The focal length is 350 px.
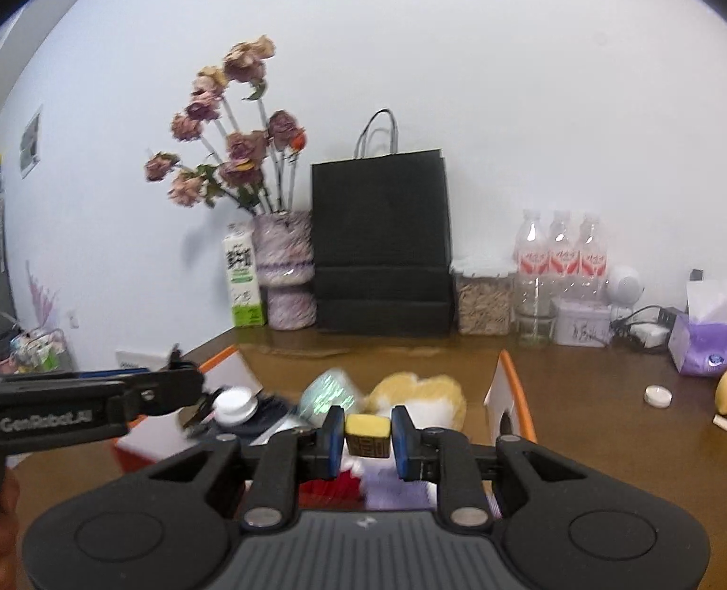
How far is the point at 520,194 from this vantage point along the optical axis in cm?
63.2

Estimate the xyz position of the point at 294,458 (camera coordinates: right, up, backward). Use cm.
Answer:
(-1.7, -4.0, -7.8)

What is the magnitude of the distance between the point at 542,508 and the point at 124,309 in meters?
1.387

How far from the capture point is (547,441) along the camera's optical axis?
302mm

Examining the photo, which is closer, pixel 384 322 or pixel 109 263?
pixel 384 322

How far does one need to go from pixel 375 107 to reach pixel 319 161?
0.569 feet

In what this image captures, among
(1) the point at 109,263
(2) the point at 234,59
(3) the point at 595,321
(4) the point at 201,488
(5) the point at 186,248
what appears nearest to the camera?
(4) the point at 201,488

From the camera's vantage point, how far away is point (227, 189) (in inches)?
27.48

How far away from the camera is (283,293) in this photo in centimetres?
71.8

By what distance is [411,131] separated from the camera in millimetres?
671

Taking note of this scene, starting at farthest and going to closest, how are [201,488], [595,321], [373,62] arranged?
[373,62]
[595,321]
[201,488]

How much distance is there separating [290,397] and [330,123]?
0.587 m

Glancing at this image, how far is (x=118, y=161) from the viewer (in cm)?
94.6

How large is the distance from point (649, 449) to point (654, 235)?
0.524m

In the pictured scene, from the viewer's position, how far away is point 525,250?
61.5cm

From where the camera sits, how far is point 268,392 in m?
0.446

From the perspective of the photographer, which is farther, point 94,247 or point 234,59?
point 94,247

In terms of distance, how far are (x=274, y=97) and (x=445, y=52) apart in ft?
1.341

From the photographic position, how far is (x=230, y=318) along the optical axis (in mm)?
923

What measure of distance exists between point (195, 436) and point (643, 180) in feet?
2.874

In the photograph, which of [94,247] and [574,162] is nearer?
[574,162]

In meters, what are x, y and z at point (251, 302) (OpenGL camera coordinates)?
(-0.253, -0.014, -0.768)

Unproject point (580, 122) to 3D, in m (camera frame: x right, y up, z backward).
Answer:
(0.433, 0.365, -0.551)
